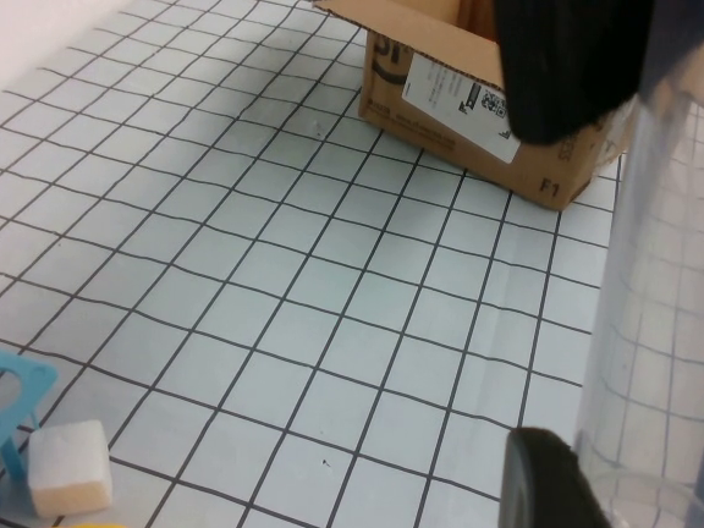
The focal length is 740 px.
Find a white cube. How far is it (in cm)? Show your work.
Pixel: (70, 467)
Endpoints: (62, 424), (73, 514)
Size in the image = √((73 - 62)² + (514 - 424)²) = 91 px
True size ≈ 4.2 cm
Distance from the camera = focal length · true size / size in the image = 740 · 4.2 / 91 = 34.2 cm
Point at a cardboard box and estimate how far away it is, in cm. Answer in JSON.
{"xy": [491, 108], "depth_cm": 54.9}
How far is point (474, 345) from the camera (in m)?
0.46
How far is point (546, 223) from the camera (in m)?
0.57
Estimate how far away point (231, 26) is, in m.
0.81
